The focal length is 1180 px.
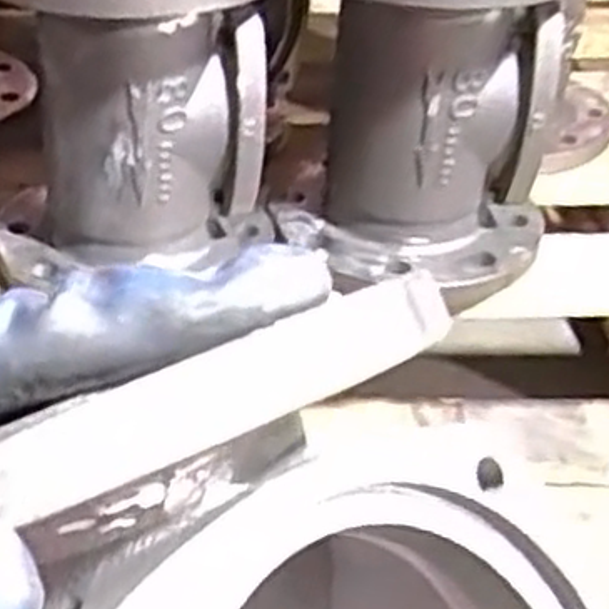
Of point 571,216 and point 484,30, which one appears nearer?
point 484,30

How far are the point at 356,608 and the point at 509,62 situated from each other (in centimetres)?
50.2

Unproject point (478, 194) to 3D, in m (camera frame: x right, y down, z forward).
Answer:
(0.118, -0.075, 0.829)

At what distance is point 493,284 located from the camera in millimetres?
804

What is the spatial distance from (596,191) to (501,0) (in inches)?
11.88

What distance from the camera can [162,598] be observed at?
0.23 m

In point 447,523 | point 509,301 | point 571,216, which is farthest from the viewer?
point 571,216

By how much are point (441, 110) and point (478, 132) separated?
0.140ft

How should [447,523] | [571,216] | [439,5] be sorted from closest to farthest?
[447,523], [439,5], [571,216]

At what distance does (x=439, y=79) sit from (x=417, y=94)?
0.02 m

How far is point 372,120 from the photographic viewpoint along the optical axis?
80.4 cm

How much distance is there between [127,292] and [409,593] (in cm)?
12.7

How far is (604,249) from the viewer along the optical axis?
2.803 feet

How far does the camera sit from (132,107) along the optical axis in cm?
71.6

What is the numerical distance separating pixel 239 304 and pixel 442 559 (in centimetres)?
9.7

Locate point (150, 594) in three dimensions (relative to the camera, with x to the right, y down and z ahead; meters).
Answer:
(-0.030, 0.057, 0.229)

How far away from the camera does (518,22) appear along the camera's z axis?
0.73m

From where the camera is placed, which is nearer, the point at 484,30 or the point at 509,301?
the point at 484,30

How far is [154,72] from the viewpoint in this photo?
713 mm

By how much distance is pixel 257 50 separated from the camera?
2.376 ft

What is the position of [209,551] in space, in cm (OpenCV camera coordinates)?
(-2.0, 5.1, 24.1)

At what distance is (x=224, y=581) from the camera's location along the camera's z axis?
246 millimetres

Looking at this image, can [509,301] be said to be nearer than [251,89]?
No
